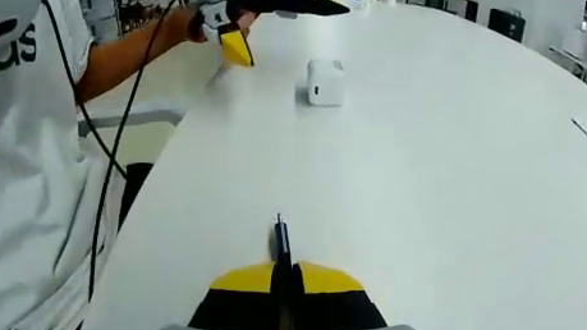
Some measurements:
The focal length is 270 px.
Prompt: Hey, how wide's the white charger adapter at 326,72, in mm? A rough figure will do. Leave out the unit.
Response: 36

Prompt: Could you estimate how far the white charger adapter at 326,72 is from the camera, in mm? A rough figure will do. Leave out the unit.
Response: 252

